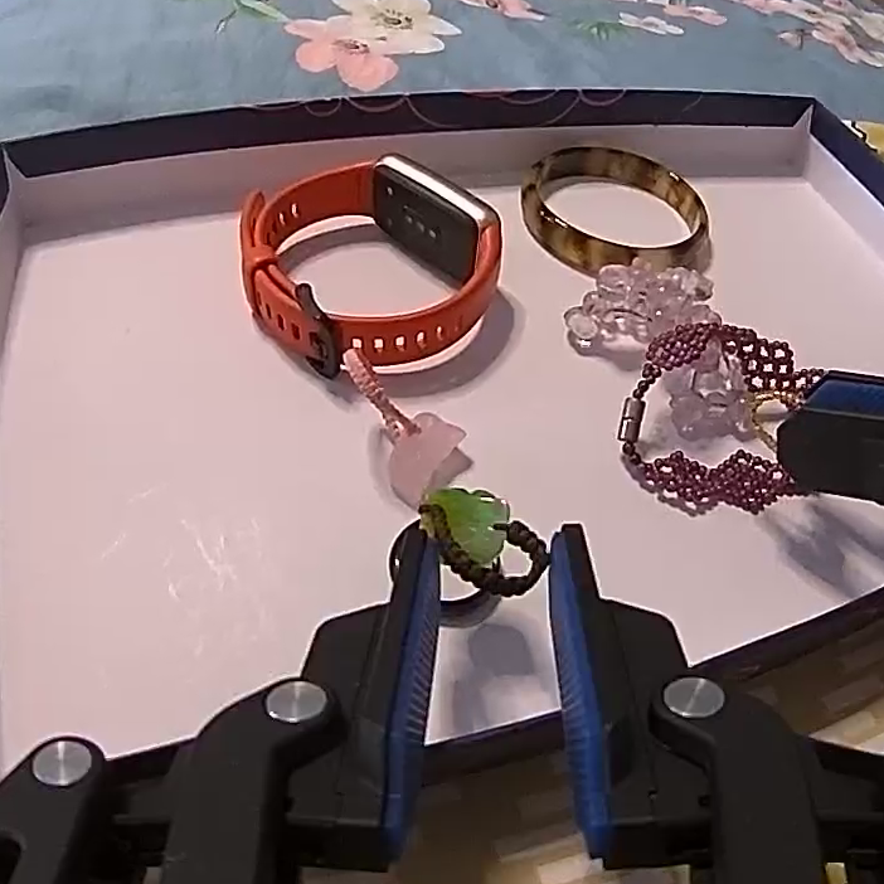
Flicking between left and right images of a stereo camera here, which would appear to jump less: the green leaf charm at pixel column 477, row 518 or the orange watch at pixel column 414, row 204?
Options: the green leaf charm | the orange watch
the orange watch
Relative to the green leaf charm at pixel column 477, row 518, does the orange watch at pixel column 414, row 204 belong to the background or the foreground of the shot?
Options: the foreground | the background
the background
